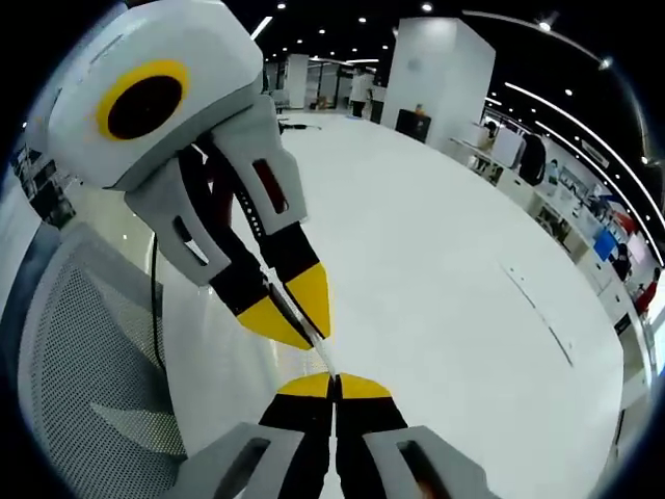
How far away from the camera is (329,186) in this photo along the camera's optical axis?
1.581ft

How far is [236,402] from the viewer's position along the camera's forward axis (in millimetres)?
166

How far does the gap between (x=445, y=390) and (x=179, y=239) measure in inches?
10.69

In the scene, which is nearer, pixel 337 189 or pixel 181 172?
pixel 181 172

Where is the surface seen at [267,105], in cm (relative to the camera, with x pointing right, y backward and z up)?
(-2.8, -7.2, 6.9)

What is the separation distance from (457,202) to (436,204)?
0.343 ft

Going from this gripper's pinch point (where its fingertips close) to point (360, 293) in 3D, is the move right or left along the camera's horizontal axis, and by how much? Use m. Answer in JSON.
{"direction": "right", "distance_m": 0.023}

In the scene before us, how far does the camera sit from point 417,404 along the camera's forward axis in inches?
7.16

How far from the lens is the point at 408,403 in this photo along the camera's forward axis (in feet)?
0.599

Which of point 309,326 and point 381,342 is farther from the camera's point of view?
point 381,342

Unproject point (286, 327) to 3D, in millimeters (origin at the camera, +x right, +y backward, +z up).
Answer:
(-26, -114, -34)

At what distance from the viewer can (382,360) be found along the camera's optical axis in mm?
217

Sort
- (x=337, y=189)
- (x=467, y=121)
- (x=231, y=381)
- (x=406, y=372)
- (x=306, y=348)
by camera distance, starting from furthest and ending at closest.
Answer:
(x=467, y=121) → (x=337, y=189) → (x=406, y=372) → (x=231, y=381) → (x=306, y=348)

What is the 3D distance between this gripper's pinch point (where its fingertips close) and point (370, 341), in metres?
0.112

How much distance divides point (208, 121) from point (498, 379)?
36.2 centimetres

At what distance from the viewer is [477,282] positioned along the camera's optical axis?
318 mm

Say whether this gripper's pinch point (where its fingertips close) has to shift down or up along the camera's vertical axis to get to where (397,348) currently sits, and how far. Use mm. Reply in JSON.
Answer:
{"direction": "down", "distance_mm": 38}

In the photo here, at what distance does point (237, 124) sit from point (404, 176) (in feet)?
2.055

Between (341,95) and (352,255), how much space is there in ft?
19.767

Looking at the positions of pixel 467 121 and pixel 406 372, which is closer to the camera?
pixel 406 372

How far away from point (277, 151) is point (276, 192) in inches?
0.75

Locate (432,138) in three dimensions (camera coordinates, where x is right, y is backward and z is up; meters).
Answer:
(1.144, -2.023, 1.469)

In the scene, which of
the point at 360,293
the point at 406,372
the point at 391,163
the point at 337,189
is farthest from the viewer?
the point at 391,163

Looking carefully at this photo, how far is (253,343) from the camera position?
214 mm

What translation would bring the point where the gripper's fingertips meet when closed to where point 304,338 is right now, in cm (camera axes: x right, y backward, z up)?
(-2.8, 0.6, 1.3)

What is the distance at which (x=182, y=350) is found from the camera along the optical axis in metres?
0.189

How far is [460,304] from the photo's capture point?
28.2 centimetres
